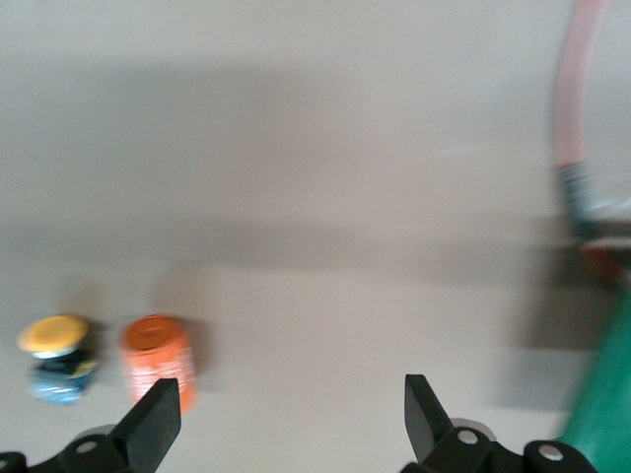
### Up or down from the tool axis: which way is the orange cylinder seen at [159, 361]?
down

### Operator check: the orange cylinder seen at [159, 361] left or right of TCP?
left

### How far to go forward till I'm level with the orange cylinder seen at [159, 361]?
12.4 centimeters

